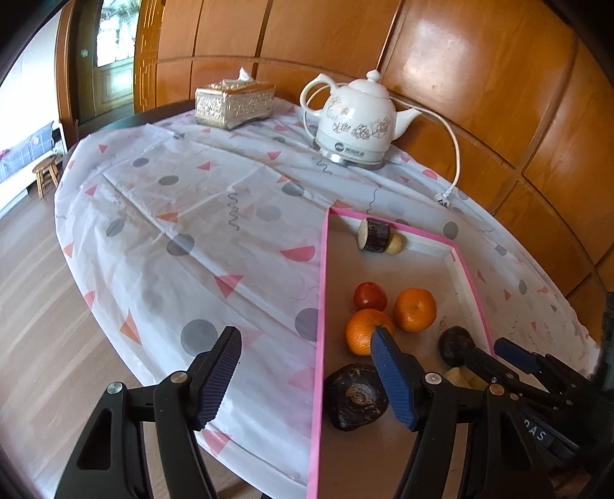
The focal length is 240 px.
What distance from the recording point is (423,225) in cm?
33.4

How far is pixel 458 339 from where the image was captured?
0.591ft

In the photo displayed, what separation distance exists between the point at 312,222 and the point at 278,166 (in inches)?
5.38

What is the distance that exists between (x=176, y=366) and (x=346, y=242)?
0.212 m

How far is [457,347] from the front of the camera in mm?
176

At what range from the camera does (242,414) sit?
0.457 feet

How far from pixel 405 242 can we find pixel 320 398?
0.731 ft

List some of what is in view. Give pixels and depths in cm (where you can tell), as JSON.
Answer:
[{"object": "pink-rimmed tray", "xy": [322, 276], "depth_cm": 19.2}, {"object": "patterned tablecloth", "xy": [200, 215], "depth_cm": 24.8}, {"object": "wooden panelled wall", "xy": [480, 77]}, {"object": "white electric kettle", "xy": [357, 119], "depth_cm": 34.3}, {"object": "tissue box", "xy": [234, 102], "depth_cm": 39.2}]

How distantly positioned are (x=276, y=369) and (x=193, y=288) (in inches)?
3.87

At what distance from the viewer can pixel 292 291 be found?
0.688 ft

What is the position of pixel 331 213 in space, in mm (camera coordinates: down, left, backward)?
(-60, -29, -257)

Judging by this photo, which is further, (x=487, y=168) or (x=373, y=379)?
(x=487, y=168)

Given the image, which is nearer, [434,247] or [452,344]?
[452,344]

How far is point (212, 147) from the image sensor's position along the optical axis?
36.2 cm

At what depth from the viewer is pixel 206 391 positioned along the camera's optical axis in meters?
0.070

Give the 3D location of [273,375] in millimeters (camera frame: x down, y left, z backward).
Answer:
(80, 23, -160)

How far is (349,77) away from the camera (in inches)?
16.91

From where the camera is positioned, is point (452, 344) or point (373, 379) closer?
point (373, 379)
